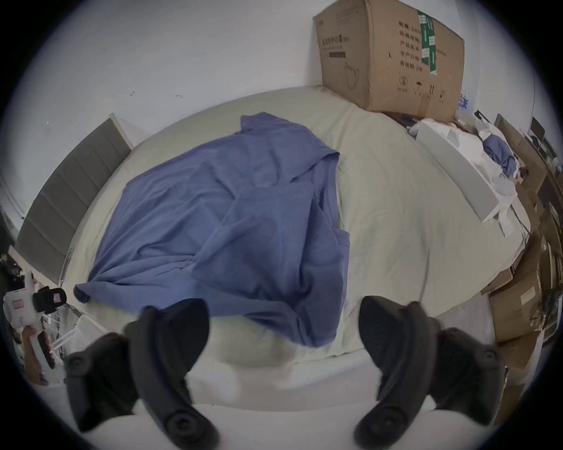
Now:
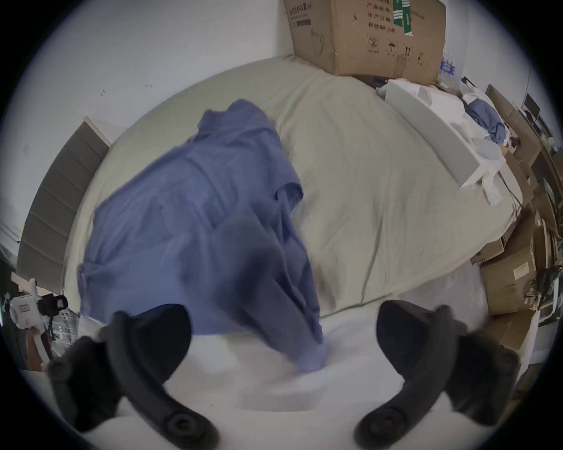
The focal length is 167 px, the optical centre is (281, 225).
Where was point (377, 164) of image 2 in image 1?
[419, 202]
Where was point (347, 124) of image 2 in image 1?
[390, 162]
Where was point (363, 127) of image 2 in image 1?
[403, 166]
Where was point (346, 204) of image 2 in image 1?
[400, 237]
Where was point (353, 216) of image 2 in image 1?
[407, 248]
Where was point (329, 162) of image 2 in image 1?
[382, 197]
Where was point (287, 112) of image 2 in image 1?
[334, 144]
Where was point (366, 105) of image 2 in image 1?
[402, 144]
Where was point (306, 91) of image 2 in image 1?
[347, 125]
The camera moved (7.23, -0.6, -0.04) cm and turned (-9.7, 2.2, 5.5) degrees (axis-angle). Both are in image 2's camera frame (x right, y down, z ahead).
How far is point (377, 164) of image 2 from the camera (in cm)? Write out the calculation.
Same point in image 1: (419, 202)
Lens distortion: too large to triangulate
Depth by eye ≈ 20.7 cm
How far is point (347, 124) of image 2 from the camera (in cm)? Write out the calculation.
Same point in image 1: (390, 162)
Lens distortion: too large to triangulate
Depth by eye ≈ 25.3 cm
